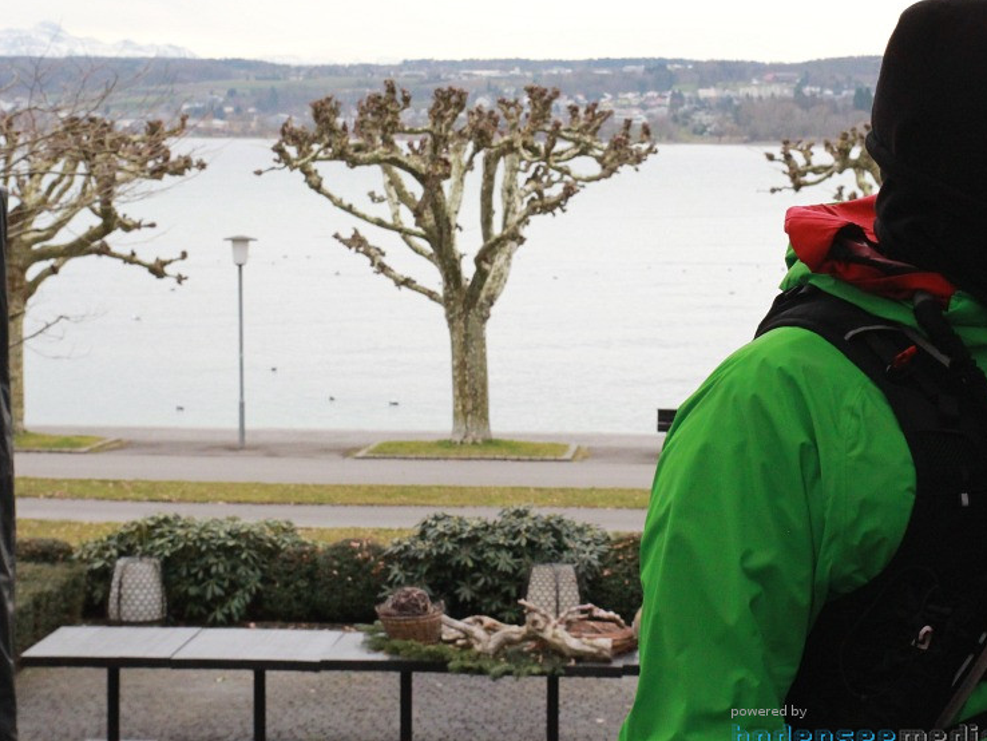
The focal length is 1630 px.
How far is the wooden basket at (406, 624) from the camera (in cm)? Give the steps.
Opposite edges: (378, 623), (441, 623)
Actual size ≈ 36.2 cm
Size in pixels = 441 - 378 = 63 px
Depth = focal length × actual size / size in pixels = 1630 × 36.2 / 63 = 936.6 cm
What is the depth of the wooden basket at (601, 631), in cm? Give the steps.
Opposite edges: (569, 631), (635, 638)
Actual size ≈ 37.2 cm
Size in pixels = √((635 - 569)² + (638 - 631)²) = 66 px
Depth = focal length × actual size / size in pixels = 1630 × 37.2 / 66 = 918.7 cm
